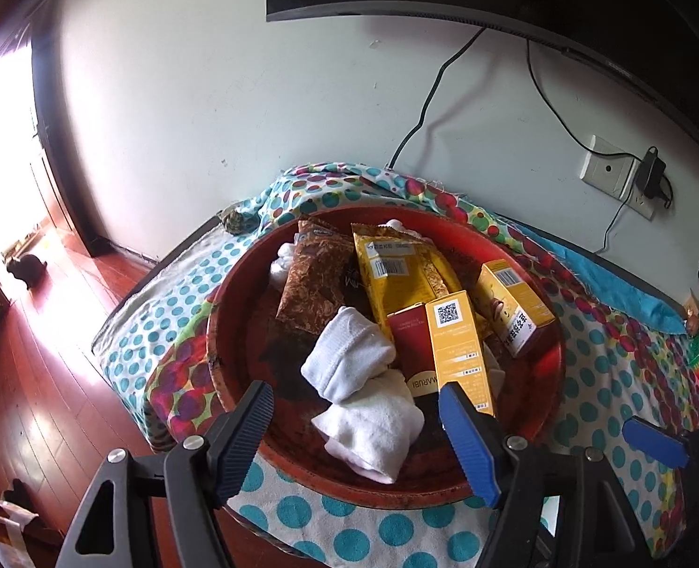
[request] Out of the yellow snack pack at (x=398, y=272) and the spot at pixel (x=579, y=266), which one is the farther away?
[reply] the spot at pixel (x=579, y=266)
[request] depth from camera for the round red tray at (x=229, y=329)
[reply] 0.232 meters
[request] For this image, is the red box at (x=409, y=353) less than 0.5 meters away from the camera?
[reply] yep
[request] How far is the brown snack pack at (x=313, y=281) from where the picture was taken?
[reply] 0.229 meters
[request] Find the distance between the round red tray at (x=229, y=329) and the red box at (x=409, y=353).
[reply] 0.152 meters
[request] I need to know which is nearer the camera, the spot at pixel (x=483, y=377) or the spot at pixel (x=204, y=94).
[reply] the spot at pixel (x=483, y=377)
